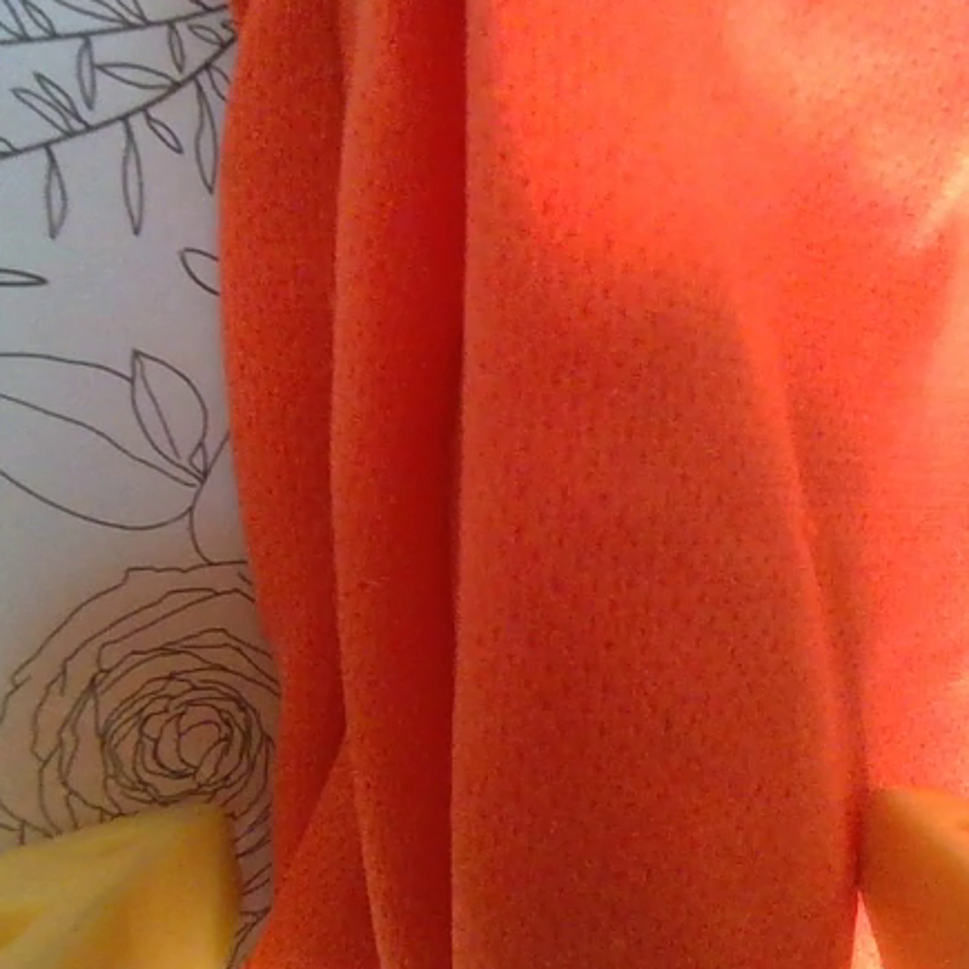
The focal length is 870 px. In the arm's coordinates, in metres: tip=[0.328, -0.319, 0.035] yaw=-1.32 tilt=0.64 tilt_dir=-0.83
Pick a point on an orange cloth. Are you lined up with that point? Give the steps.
Orange cloth: at (872, 502)
Spot straight below the gripper: (547, 831)
Gap right in the picture ≈ 0.039 m
Gap up in the picture ≈ 0.033 m
Picture right, in the arm's axes = (cos(yaw), sin(yaw)) = (cos(-1.32), sin(-1.32)) = (0.248, -0.969)
Picture up, in the arm's axes = (-sin(yaw), cos(yaw)) = (0.969, 0.248)
Move = gap right × picture right + gap up × picture up = 0.039 × (0.248, -0.969) + 0.033 × (0.969, 0.248) = (0.042, -0.030) m
Goal = tip + move = (0.328, -0.319) + (0.042, -0.030) = (0.370, -0.349) m
Length of the move = √(0.042² + (-0.030)²) = 0.052 m
Lined up (within 0.02 m)? 0.052 ≥ 0.02, so no
